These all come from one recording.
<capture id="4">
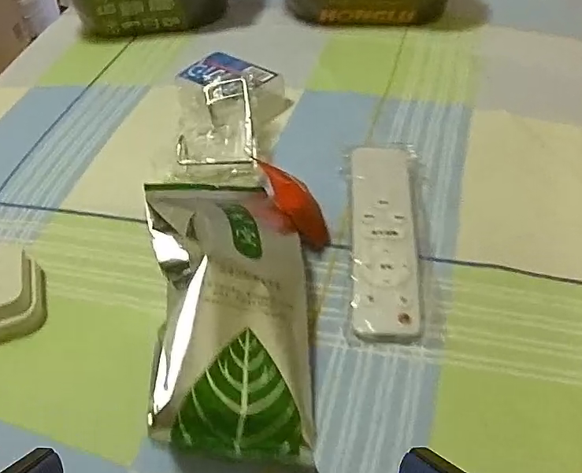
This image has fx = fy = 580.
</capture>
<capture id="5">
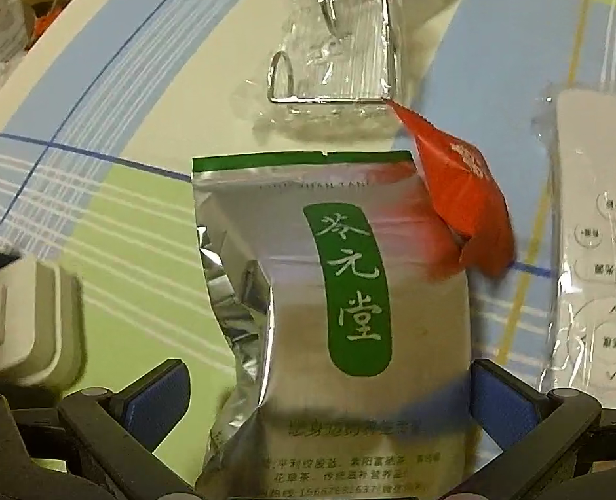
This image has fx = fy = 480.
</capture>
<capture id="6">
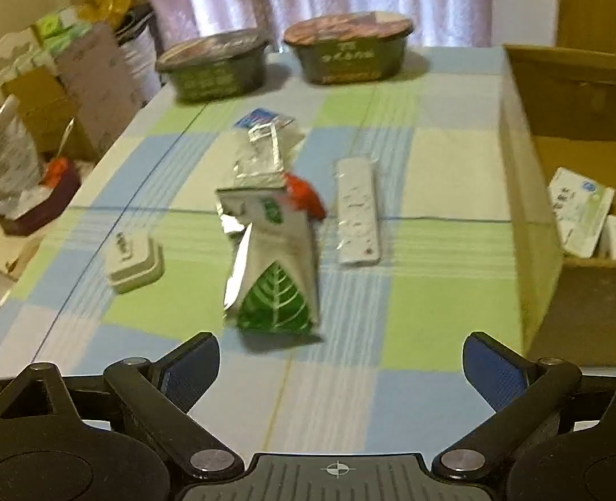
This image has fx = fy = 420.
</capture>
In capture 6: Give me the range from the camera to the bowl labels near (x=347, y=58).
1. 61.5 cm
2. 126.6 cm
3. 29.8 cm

1

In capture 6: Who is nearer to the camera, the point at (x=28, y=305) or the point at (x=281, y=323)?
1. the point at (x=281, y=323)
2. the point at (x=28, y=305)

1

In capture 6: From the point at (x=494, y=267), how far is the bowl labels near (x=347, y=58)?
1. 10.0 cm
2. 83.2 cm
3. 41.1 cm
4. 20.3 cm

3

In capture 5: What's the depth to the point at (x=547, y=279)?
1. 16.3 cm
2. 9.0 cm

1

